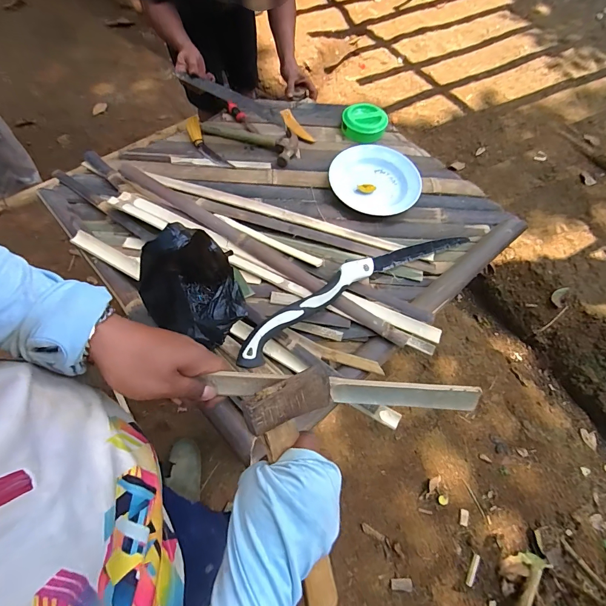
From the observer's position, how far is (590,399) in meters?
1.619

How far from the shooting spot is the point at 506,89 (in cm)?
226.6

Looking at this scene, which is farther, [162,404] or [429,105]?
[429,105]

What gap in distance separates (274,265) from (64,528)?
0.569 m

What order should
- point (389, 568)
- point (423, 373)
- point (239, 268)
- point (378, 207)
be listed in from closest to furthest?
point (239, 268), point (378, 207), point (389, 568), point (423, 373)

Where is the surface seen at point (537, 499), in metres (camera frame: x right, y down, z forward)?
(0.811, 0.681, 1.245)

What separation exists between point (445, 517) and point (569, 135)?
88.74 inches

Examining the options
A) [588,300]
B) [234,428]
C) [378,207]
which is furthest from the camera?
[588,300]

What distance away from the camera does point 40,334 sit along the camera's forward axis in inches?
11.37

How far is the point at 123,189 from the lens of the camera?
0.815m

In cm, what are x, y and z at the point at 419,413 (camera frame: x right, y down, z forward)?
(43.4, 41.4, 134.4)

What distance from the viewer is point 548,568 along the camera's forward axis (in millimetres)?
1135

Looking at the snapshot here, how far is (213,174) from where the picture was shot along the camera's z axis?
900mm

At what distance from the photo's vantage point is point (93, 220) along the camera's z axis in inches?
32.10

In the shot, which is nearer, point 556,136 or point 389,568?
point 389,568

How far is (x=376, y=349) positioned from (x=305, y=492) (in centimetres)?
42.8

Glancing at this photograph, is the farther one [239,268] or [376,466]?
[376,466]

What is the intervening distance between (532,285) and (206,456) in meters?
1.604

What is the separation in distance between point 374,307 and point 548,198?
5.786 ft

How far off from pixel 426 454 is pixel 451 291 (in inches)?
30.28

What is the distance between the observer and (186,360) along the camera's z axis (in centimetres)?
33.5

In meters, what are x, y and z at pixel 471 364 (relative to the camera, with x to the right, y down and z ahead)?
(0.669, 0.245, 1.430)

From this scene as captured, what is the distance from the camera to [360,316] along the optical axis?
695mm
